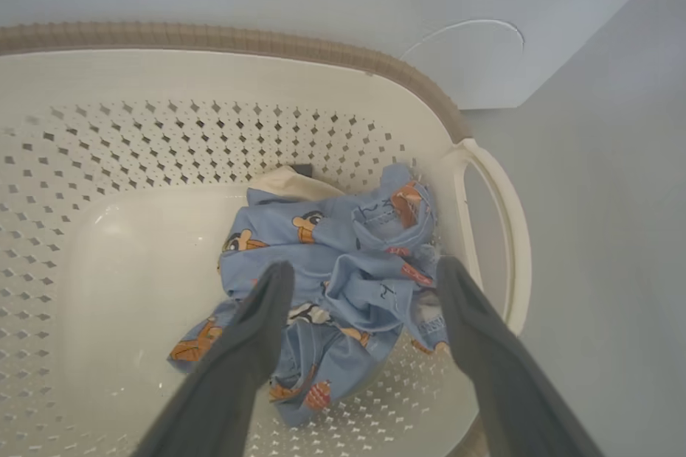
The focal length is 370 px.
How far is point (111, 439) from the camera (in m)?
0.23
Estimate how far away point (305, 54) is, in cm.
21.1
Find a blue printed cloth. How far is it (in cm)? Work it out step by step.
Position in the image: (350, 240)
Opposite edges: (287, 198), (322, 407)
Size in pixels = √((322 − 287)² + (407 − 198)²) = 212 px
True size ≈ 14.5 cm
Distance from the camera = focal length × true size ÷ size in pixels = 370 × 14.5 ÷ 212 = 25.3 cm
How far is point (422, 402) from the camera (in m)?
0.21
